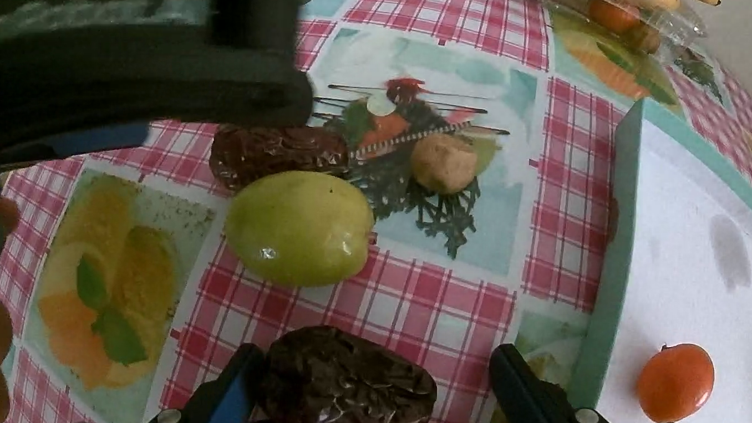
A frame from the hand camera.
Suppose a haze effect is added that grows stronger toward the top of the picture; which of the green fruit near (300, 228) or the small brown fruit near (442, 161) looks hazier?
Answer: The small brown fruit.
In a mirror-image copy of this picture, where would the small brown fruit near (442, 161) be relative to the green fruit near (300, 228): right or left?
Answer: Left.
If the small brown fruit near (442, 161) were shoved sideways into the green fruit near (300, 228), which side of the small brown fruit near (442, 161) would take the hit, left or right, as the camera sees it?
Answer: Left.
With image rows numbered from the top starting at zero, is the row number of the green fruit near (300, 228) smaller than that of the larger dark wrinkled fruit near (334, 386)?
Answer: Yes.
